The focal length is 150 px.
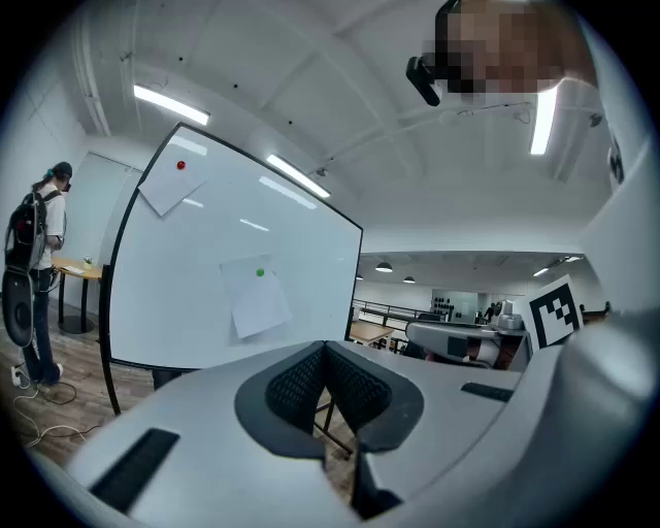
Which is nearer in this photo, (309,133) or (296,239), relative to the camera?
(296,239)

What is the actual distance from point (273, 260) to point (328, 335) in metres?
0.53

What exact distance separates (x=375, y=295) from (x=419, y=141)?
465.2 centimetres

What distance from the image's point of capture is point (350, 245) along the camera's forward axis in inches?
38.95

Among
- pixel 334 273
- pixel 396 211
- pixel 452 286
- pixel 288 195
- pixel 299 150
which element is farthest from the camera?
pixel 452 286

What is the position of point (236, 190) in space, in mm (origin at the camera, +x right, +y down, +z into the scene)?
(-347, -278, 502)

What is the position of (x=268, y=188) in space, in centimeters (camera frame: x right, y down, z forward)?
(-25.5, -32.1, 59.4)

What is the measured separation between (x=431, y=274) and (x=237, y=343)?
19.049 ft

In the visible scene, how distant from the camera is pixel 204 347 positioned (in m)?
0.41

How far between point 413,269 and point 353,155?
4179mm

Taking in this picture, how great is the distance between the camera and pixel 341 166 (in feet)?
9.88

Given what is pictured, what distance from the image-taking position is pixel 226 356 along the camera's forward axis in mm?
460

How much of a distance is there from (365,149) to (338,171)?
32.78 inches

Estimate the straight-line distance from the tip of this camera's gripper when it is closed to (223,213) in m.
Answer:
0.58

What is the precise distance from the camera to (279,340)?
62.5 centimetres

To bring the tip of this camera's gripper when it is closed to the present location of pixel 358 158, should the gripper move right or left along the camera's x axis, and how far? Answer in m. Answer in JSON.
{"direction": "right", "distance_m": 0.573}

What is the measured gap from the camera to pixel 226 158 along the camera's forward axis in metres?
0.46

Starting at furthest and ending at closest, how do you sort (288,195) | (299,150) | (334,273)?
(299,150) → (334,273) → (288,195)

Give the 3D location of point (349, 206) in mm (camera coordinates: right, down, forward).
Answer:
(562, -1632, 4237)

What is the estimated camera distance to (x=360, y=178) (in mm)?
3297

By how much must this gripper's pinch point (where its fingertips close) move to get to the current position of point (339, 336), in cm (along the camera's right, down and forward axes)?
(5.7, 39.7, 80.0)

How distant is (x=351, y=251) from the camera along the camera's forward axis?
39.32 inches

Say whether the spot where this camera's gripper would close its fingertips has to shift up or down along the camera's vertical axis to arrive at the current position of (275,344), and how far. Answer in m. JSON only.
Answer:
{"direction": "down", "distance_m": 0.297}

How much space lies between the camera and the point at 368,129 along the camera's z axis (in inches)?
81.78

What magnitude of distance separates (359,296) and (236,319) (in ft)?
17.25

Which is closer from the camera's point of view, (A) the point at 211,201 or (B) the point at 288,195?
(A) the point at 211,201

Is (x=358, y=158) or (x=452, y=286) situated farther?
(x=452, y=286)
